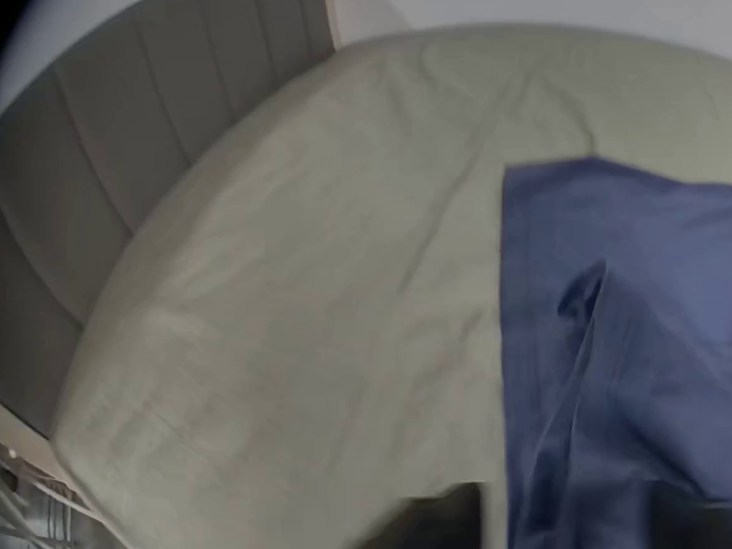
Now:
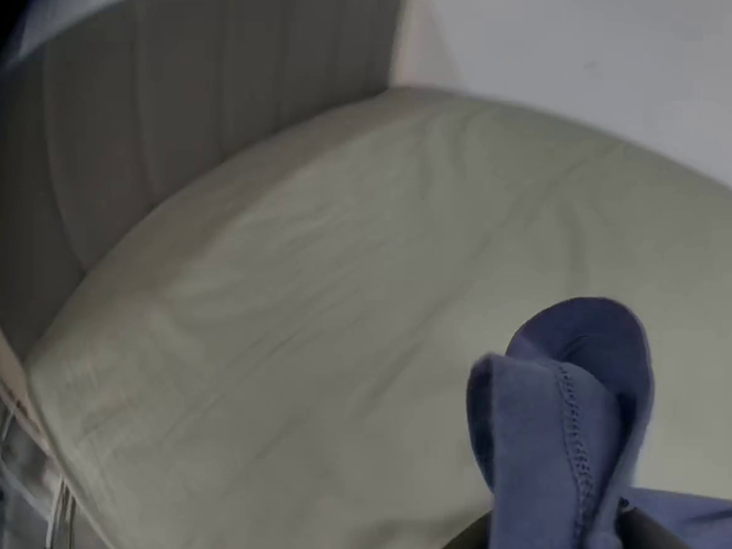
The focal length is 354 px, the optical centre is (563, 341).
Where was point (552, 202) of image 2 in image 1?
[537, 86]
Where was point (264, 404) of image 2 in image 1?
[274, 344]
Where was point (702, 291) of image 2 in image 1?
[718, 137]
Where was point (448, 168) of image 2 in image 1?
[419, 85]
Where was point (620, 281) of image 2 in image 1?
[631, 136]
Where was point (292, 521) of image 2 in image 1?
[326, 458]
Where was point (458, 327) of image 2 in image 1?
[471, 205]
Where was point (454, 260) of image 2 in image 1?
[449, 151]
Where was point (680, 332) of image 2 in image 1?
[709, 172]
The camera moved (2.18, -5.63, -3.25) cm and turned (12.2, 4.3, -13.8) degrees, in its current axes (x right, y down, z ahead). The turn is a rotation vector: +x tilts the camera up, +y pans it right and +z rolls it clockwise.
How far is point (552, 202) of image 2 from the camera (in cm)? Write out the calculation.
Match in image 1: (537, 86)
Lens distortion: too large to triangulate
Depth by eye ≈ 51.7 cm
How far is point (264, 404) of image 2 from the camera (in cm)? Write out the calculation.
Match in image 1: (274, 344)
Lens distortion: too large to triangulate
Depth by eye ≈ 20.3 cm
